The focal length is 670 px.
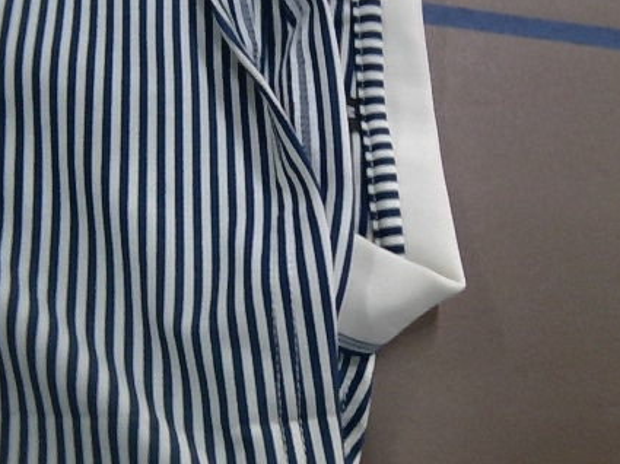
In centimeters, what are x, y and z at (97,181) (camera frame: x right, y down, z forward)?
(-7.5, -1.8, 23.8)

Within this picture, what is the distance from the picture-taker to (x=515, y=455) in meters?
0.238

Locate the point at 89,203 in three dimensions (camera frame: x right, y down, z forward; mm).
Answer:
(-77, -10, 237)

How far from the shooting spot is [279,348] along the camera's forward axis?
8.72 inches

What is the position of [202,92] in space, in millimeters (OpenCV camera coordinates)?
(-40, -52, 253)

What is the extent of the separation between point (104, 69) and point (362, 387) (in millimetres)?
149

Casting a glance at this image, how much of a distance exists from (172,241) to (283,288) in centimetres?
4.3

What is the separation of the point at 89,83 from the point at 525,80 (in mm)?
174

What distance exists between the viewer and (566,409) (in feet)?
0.805

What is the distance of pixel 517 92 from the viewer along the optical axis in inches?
11.05

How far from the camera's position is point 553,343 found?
252mm

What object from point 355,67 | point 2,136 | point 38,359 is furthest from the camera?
point 355,67

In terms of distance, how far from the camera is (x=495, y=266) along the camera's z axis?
25.8 cm

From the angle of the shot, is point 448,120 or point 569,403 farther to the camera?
point 448,120

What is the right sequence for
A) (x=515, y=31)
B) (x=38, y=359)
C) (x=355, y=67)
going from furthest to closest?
(x=515, y=31), (x=355, y=67), (x=38, y=359)

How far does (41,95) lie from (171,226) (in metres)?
0.068

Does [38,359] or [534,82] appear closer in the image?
[38,359]

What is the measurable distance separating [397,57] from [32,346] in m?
0.171

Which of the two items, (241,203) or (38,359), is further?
(241,203)

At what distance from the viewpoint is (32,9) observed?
25.3 cm

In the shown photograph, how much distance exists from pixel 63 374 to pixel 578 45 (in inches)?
9.59

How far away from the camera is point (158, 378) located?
223 millimetres

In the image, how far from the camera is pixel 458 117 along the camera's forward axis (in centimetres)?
27.4
